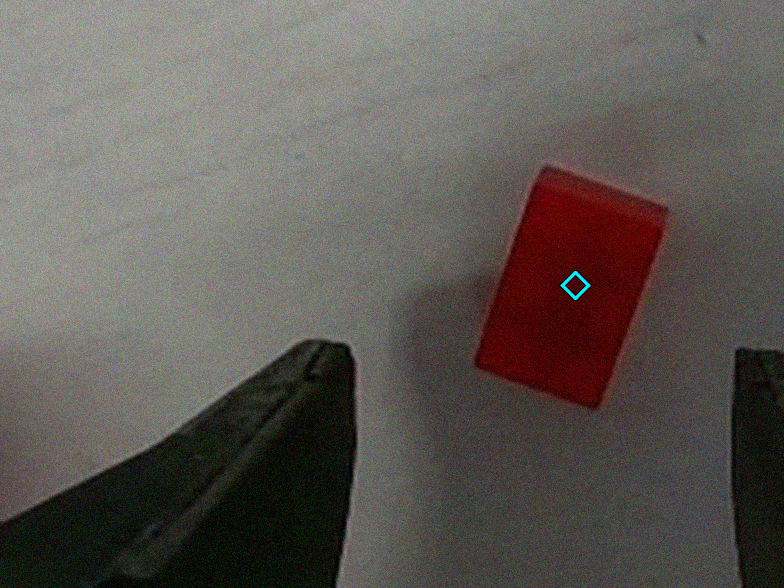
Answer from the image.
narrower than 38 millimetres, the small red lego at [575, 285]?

Yes

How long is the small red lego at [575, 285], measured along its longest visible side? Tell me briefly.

I'd say 26 millimetres.

